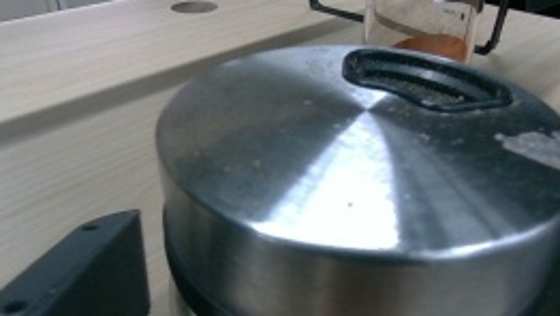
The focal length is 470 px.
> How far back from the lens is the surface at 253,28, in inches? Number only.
21.1
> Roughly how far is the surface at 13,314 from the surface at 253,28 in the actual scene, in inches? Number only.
19.8
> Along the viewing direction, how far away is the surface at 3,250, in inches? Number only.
9.0
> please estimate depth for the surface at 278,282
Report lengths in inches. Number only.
2.7
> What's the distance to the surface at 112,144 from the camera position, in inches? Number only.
12.7
